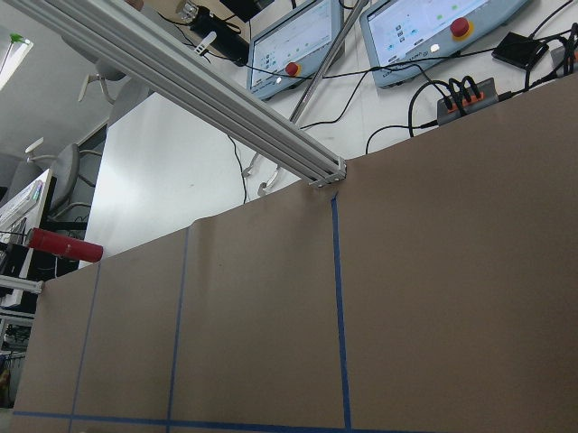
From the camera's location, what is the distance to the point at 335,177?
0.675 meters

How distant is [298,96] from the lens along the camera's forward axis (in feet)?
3.259

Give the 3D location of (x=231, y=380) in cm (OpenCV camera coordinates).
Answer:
(-10.0, 28.2, 71.2)

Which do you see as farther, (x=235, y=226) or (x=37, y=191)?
(x=37, y=191)

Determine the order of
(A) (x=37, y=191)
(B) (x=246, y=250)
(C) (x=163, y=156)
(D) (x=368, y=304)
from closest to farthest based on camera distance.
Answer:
(D) (x=368, y=304) < (B) (x=246, y=250) < (C) (x=163, y=156) < (A) (x=37, y=191)

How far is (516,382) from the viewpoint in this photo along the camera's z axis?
443mm

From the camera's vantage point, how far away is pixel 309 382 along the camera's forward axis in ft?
2.003

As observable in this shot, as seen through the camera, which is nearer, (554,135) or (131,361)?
(554,135)

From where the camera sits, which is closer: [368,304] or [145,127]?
[368,304]

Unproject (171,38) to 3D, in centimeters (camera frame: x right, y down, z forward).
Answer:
(-12.8, -19.0, 44.8)

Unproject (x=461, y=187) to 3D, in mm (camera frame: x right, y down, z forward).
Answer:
(225, -37, 550)

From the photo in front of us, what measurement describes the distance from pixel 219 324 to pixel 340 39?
2.074 ft

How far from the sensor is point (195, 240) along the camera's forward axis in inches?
35.68

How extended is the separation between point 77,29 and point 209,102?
0.513ft

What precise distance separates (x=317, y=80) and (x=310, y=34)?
0.156 m

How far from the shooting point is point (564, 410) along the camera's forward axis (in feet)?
1.341

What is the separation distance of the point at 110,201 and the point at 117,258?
0.464m

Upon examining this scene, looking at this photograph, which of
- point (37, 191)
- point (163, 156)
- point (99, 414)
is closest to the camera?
point (99, 414)

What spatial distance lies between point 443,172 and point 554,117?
0.466 ft

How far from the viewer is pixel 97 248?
140.6 cm

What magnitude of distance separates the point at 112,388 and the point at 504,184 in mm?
901

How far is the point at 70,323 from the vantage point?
3.875 ft

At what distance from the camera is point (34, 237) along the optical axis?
127.9cm
